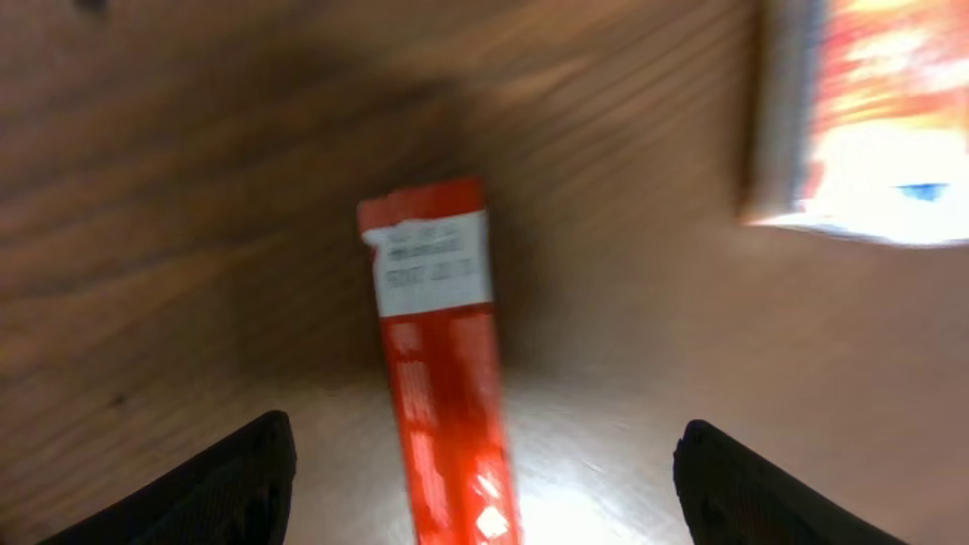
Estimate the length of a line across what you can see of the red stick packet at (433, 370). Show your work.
Real size ≈ 2.9 cm
Endpoints: (390, 378), (497, 360)
Apparent size = √((497 − 390)² + (378 − 360)²) = 109 px
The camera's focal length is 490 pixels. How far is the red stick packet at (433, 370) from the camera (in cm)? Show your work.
Depth = focal length × real size ÷ apparent size = 490 × 2.9 ÷ 109 = 13.0 cm
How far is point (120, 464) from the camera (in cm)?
13.0
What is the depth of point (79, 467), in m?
0.129
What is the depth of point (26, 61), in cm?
12.9
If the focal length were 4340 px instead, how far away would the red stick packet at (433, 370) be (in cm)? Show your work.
Depth = focal length × real size ÷ apparent size = 4340 × 2.9 ÷ 109 = 115.5 cm
